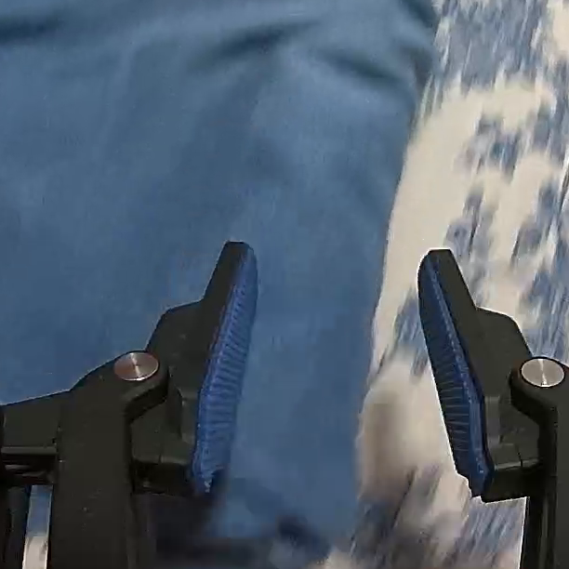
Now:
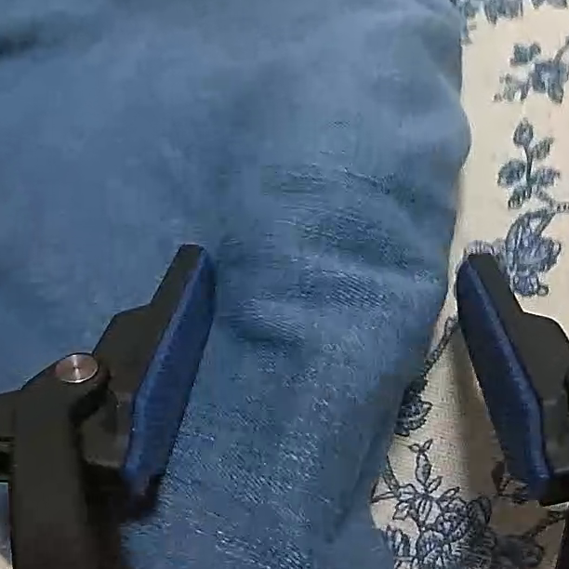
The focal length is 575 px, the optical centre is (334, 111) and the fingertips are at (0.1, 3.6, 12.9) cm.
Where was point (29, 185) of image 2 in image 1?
[26, 162]
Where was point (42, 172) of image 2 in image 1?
[39, 152]
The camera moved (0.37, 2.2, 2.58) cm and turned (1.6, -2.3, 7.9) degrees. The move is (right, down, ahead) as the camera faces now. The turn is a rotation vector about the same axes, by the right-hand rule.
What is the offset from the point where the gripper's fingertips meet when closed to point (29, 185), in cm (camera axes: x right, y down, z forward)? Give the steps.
In image 1: (26, 162)
Lens distortion: too large to triangulate
Depth by eye ~ 15.6 cm
Right of the camera ~ -9.3 cm
Down from the camera ~ 2.3 cm
From the fingertips = (right, down, depth) - fingertips = (-9.3, 2.3, 15.6) - (0.1, 3.6, 12.9) = (-9.4, -1.3, 2.7) cm
Between the fingers? no
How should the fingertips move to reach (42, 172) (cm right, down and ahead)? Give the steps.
In image 1: (39, 152)
Lens distortion: too large to triangulate
Depth by eye ~ 15.8 cm
Right of the camera ~ -8.9 cm
Down from the camera ~ 1.9 cm
From the fingertips = (right, down, depth) - fingertips = (-8.9, 1.9, 15.8) - (0.1, 3.6, 12.9) = (-9.0, -1.7, 2.9) cm
Between the fingers? no
